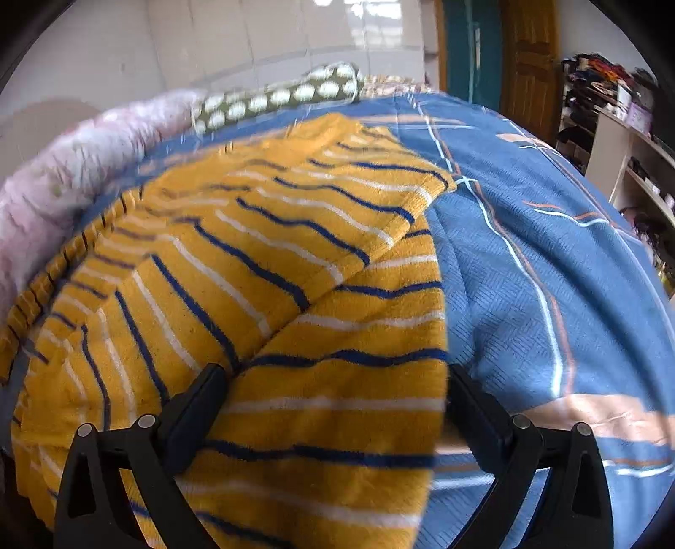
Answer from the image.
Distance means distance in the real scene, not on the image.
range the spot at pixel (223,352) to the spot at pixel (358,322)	7.7 cm
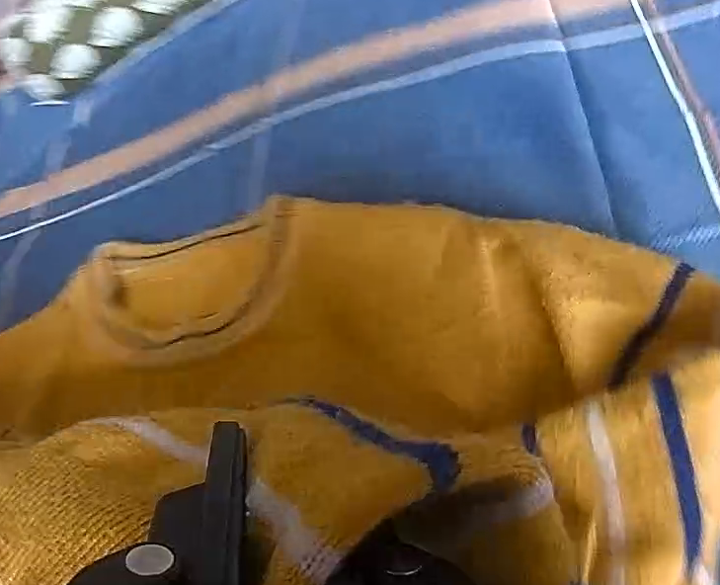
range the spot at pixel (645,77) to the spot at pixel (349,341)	18.7 cm
